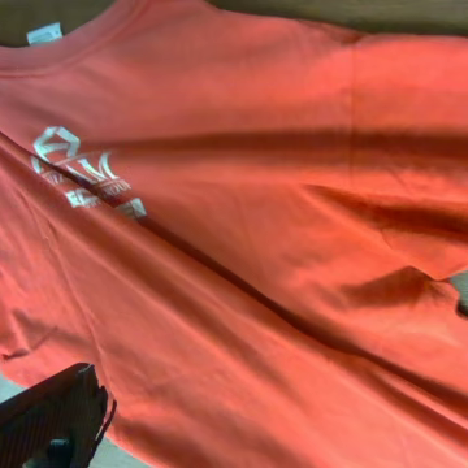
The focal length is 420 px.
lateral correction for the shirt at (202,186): left
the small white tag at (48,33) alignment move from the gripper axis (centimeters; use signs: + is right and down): -19.8, -7.8
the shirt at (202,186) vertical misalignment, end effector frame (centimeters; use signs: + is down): 3.1
